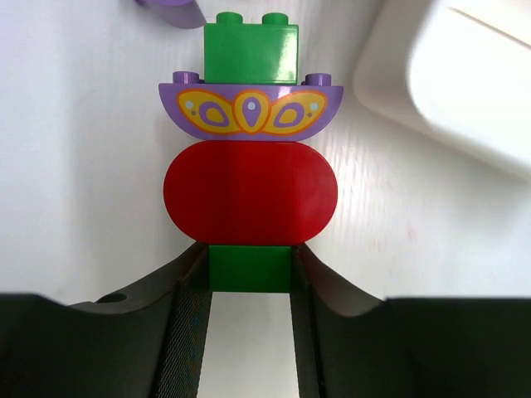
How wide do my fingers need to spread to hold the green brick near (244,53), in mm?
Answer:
About 19mm
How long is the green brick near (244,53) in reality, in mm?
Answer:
About 31mm
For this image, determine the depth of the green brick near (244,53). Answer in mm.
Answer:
About 107mm
